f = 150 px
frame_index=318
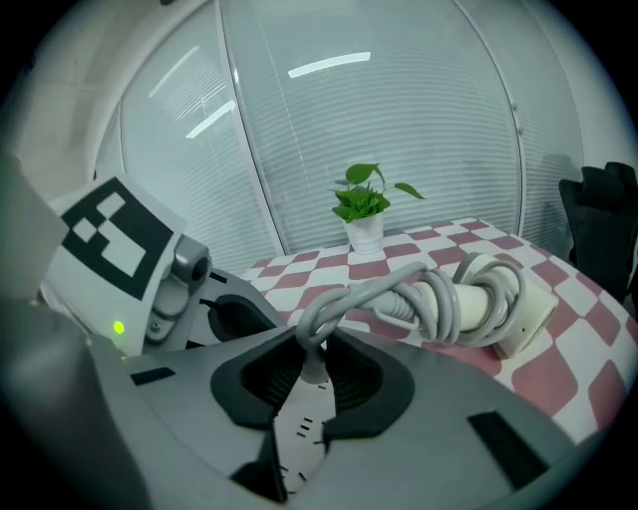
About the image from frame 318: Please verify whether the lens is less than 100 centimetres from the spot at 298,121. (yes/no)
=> yes
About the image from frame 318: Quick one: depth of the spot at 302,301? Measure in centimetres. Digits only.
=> 27.4
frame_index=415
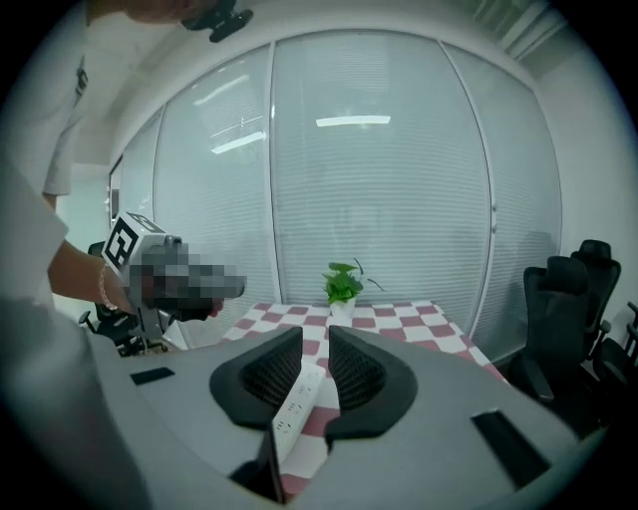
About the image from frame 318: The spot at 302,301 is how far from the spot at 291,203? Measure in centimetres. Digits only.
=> 38.2
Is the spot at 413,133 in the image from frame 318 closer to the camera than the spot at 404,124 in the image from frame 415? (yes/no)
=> yes
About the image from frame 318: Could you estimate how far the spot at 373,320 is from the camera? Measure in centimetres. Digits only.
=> 19.0
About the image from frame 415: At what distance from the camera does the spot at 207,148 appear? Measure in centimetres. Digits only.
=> 64.8
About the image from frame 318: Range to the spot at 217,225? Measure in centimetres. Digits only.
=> 60.2
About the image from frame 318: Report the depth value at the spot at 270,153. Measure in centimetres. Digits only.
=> 46.4
